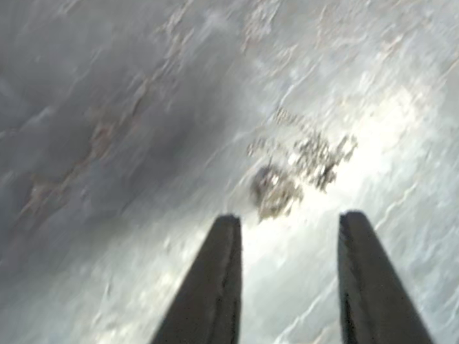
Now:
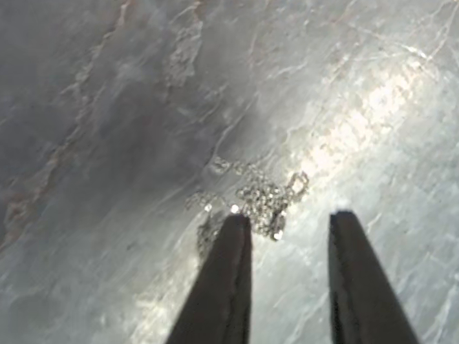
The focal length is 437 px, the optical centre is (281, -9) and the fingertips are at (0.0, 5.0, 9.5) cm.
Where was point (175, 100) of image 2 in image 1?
[251, 52]
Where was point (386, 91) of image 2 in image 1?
[430, 73]
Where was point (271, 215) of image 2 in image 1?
[323, 169]
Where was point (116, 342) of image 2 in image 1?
[174, 269]
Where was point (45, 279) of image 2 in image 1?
[119, 199]
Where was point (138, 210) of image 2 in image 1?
[208, 147]
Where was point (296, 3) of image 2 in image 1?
out of view
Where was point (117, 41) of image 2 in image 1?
out of view
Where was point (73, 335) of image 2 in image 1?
[137, 256]
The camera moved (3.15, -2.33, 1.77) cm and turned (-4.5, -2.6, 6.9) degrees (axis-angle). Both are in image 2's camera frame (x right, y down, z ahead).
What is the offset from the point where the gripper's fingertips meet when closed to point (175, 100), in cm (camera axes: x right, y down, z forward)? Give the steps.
Match in image 1: (251, 52)
Lens distortion: small
Corrected for the turn = (251, 52) rotated by (4.5, 2.6, -6.9) degrees = (276, 19)
Disparity in x = 276 - 175 = 101 px
Pixels from centre = 276 - 281 = -5 px
Depth = (focal length * move right - pixels from centre * move ahead) / disparity = (437 * 3.15 - (-5) * 1.77) / 101 = (1376.55 - (-8.85)) / 101 = 1385.4 / 101 = 13.7 cm
Right of the camera ≈ -3.4 cm
Down from the camera ≈ 3.2 cm
Offset = (right, down, depth) - fingertips = (-3.4, 3.2, 13.7) - (0.0, 5.0, 9.5) = (-3.4, -1.8, 4.2) cm
If I closed now, would that point be between the fingertips? no
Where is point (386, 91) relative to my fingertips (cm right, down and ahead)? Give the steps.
Match in image 1: (430, 73)
Lens distortion: small
Corrected for the turn = (430, 73) rotated by (4.5, 2.6, -6.9) degrees = (458, 19)
Disparity in x = 458 - 386 = 72 px
Pixels from centre = 458 - 281 = 177 px
Depth = (focal length * move right - pixels from centre * move ahead) / disparity = (437 * 3.15 - 177 * 1.77) / 72 = (1376.55 - 313.29) / 72 = 1063.26 / 72 = 14.8 cm
Right of the camera ≈ 3.6 cm
Down from the camera ≈ 3.2 cm
Offset = (right, down, depth) - fingertips = (3.6, 3.2, 14.8) - (0.0, 5.0, 9.5) = (3.6, -1.8, 5.3) cm
If I closed now, would that point be between the fingertips? no
